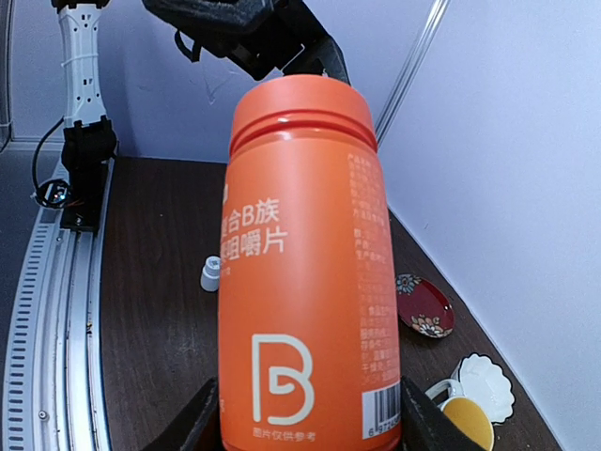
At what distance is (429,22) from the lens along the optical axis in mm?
737

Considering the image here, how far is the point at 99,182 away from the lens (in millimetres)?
486

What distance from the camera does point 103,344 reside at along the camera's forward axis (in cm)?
32.1

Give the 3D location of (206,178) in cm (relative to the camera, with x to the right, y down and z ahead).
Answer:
(-21.7, -9.7, 67.2)

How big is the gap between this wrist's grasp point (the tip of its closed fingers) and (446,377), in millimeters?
497

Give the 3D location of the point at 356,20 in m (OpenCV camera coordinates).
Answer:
(0.128, -0.505, 0.677)

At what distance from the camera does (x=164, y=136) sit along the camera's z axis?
70.0 cm

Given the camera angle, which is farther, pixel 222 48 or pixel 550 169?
pixel 550 169

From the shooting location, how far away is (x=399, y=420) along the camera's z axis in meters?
0.073

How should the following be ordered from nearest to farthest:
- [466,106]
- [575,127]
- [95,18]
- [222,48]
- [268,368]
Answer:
[268,368]
[222,48]
[95,18]
[575,127]
[466,106]

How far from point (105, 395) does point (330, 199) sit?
1.195 feet

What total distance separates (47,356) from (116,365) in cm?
9.2

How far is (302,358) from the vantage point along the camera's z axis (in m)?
0.065

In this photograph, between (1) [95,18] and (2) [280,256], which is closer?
(2) [280,256]

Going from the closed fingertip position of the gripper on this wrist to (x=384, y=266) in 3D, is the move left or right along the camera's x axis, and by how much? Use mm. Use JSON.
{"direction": "right", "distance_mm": 19}

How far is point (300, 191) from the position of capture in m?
0.076

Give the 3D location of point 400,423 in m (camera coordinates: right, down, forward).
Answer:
(0.027, 0.056, 0.074)

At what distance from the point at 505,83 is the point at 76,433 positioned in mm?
960

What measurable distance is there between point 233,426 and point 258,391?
14 millimetres

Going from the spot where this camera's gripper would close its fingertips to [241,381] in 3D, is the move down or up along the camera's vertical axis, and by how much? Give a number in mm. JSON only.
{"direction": "up", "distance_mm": 17}

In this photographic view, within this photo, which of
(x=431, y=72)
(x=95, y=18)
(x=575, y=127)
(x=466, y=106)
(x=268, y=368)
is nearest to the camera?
(x=268, y=368)

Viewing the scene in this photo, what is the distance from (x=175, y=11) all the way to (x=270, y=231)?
4.93 inches

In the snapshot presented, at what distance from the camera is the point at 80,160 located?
40.2cm

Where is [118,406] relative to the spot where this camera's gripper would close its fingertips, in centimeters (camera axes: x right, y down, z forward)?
(-20.9, 15.0, 18.0)

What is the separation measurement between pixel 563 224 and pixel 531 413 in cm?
38.7

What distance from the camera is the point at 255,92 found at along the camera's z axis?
0.090 metres

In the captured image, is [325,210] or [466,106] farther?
[466,106]
